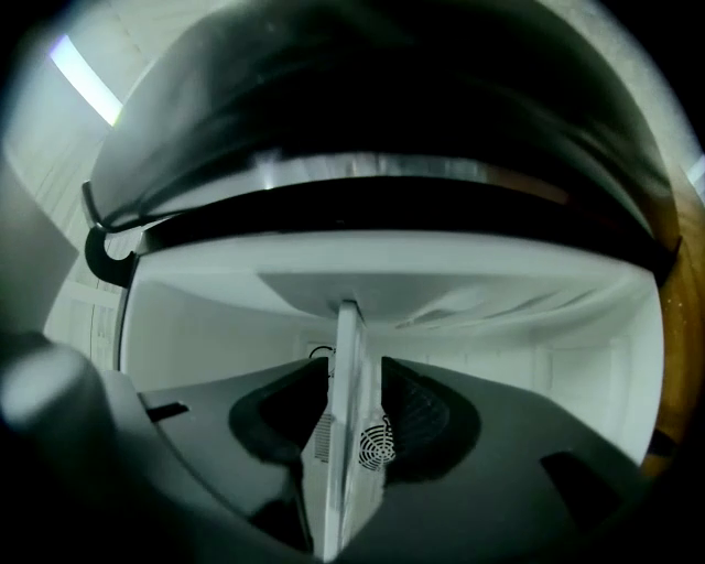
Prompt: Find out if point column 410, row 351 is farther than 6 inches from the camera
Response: yes

